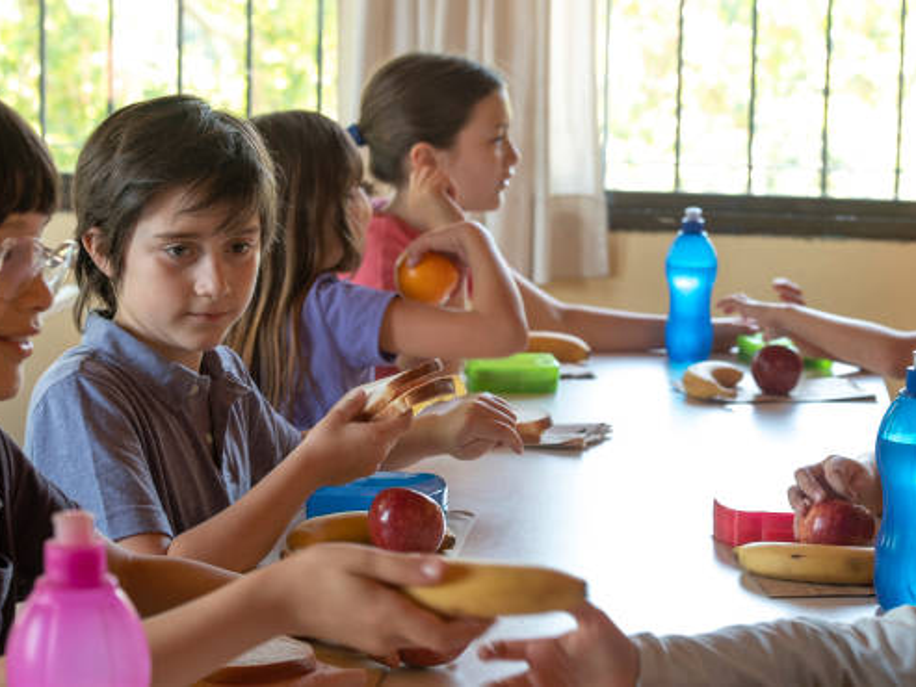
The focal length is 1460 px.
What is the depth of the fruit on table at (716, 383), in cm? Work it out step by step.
Edge pixels: (680, 379), (743, 379)
True size ≈ 10.9 cm
Apparent size = 743 - 680 = 63 px
Depth = focal length * true size / apparent size = 1460 * 10.9 / 63 = 252.6 cm
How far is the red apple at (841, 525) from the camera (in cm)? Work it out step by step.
Edge pixels: (796, 527), (876, 527)
True size ≈ 8.1 cm
Apparent size = 876 - 796 = 80 px
Depth = focal length * true size / apparent size = 1460 * 8.1 / 80 = 147.8 cm
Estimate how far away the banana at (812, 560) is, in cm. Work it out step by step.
Edge pixels: (736, 559), (874, 567)
True size ≈ 13.3 cm
Apparent size = sqrt((874 - 736)^2 + (567 - 559)^2) = 138 px
Depth = focal length * true size / apparent size = 1460 * 13.3 / 138 = 140.7 cm
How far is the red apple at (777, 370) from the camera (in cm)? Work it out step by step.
Edge pixels: (777, 343), (777, 397)
True size ≈ 9.3 cm
Apparent size = 397 - 343 = 54 px
Depth = focal length * true size / apparent size = 1460 * 9.3 / 54 = 251.4 cm
